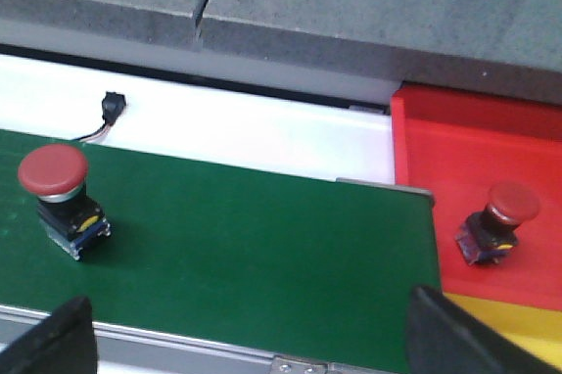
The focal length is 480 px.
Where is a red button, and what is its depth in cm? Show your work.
Position in the image: (54, 168)
Edge pixels: (19, 169), (87, 169)
Apparent size = 87 - 19 = 68 px
Physical size ≈ 3.8 cm
Depth = focal length · physical size / apparent size = 480 · 3.8 / 68 = 26.8 cm
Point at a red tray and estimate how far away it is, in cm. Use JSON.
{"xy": [460, 143], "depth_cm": 51.9}
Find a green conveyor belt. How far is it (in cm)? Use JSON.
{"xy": [291, 265], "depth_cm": 33.6}
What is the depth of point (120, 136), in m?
0.494
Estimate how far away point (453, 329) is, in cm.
9.2
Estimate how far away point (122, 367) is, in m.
0.350
